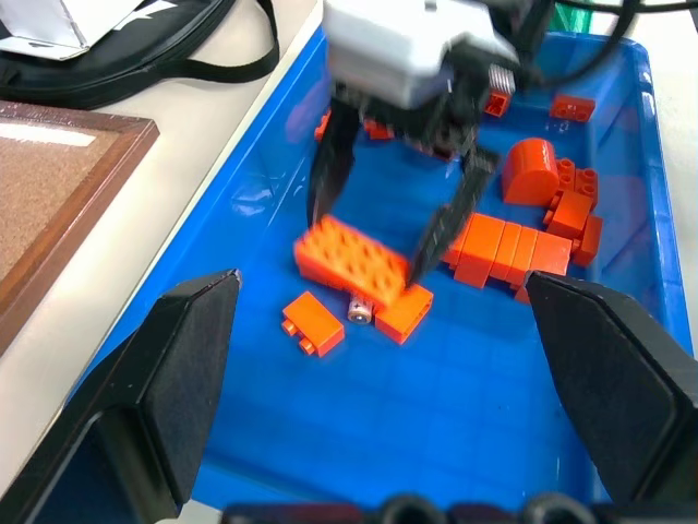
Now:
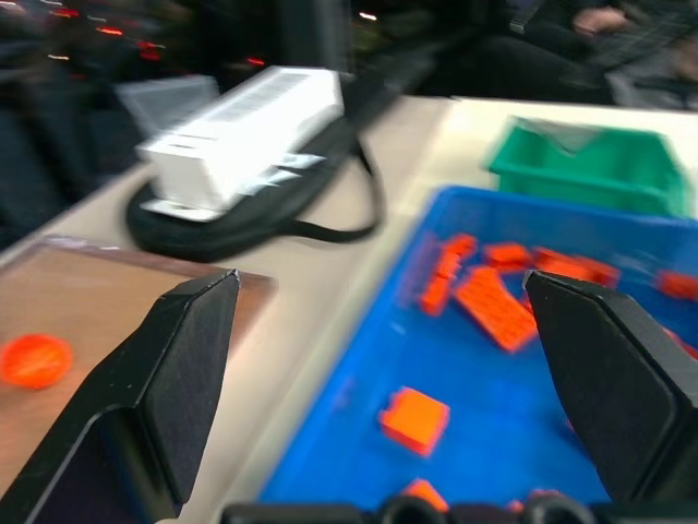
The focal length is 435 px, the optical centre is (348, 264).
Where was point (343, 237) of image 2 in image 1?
[235, 76]
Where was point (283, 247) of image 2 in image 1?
[165, 89]
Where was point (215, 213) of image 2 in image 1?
[74, 50]
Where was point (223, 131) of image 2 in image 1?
out of view
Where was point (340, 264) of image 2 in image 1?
[231, 104]
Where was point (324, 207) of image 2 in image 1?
[212, 42]
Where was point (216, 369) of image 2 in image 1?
on the gripper
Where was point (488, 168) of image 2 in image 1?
out of view
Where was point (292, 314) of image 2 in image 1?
[178, 159]
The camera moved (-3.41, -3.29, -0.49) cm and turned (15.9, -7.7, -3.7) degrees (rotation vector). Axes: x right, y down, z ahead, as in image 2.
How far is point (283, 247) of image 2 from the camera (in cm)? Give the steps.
Match in image 1: (165, 89)
Lens distortion: small
Corrected for the turn = (165, 89) rotated by (-15.9, 7.7, 3.7) degrees = (247, 214)
Shift in x = 247 - 283 = -36 px
Pixels from centre = 247 - 348 = -101 px
Depth = (focal length × move right - pixels from centre × move ahead) / shift = (435 × (-3.41) - (-101) × (-0.49)) / (-36) = (-1483.35 - 49.49) / (-36) = -1532.84 / (-36) = 42.6 cm
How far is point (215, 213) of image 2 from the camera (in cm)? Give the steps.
Match in image 1: (74, 50)
Lens distortion: small
Corrected for the turn = (74, 50) rotated by (-15.9, 7.7, 3.7) degrees = (178, 181)
Shift in x = 178 - 215 = -37 px
Pixels from centre = 178 - 348 = -170 px
Depth = (focal length × move right - pixels from centre × move ahead) / shift = (435 × (-3.41) - (-170) × (-0.49)) / (-37) = (-1483.35 - 83.3) / (-37) = -1566.65 / (-37) = 42.3 cm
